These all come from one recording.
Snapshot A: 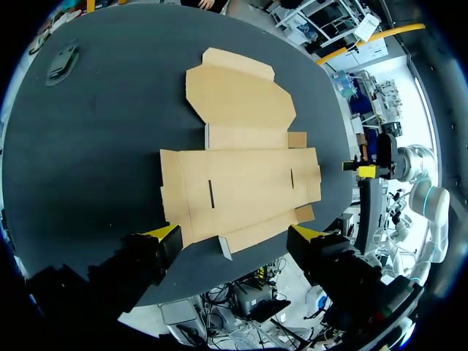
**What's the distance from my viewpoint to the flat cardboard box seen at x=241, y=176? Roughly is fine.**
The depth at the flat cardboard box seen at x=241, y=176 is 26 cm.

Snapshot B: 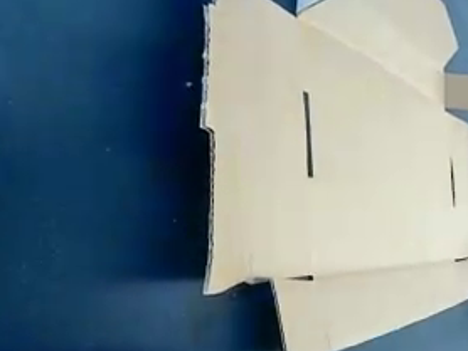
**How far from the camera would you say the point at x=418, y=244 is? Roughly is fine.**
The point at x=418, y=244 sits 22 cm from the camera.

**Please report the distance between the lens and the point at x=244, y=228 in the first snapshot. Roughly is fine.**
The z-distance from the camera to the point at x=244, y=228 in the first snapshot is 26 cm.

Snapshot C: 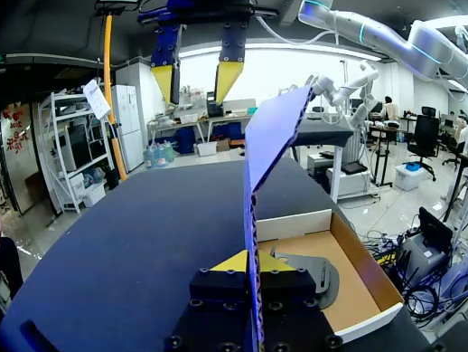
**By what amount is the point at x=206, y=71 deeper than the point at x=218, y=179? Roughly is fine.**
The range offset of the point at x=206, y=71 beyond the point at x=218, y=179 is 380 cm.

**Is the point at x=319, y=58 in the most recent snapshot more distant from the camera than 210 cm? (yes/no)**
yes

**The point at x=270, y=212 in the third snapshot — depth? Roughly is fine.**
The camera sees the point at x=270, y=212 in the third snapshot at a depth of 36 cm.

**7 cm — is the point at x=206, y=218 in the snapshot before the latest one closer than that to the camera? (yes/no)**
no

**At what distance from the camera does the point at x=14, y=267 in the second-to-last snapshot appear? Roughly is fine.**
The camera sees the point at x=14, y=267 in the second-to-last snapshot at a depth of 9 cm.

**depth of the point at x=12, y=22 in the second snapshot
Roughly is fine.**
The camera sees the point at x=12, y=22 in the second snapshot at a depth of 10 cm.

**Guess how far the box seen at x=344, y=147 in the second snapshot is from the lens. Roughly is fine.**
Seen from the camera, the box seen at x=344, y=147 in the second snapshot lies at a depth of 18 cm.

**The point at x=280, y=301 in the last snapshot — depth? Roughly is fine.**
From where the picture was taken, the point at x=280, y=301 in the last snapshot is about 7 cm away.

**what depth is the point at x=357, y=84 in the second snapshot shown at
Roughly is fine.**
The camera is separated from the point at x=357, y=84 in the second snapshot shown by 20 cm.

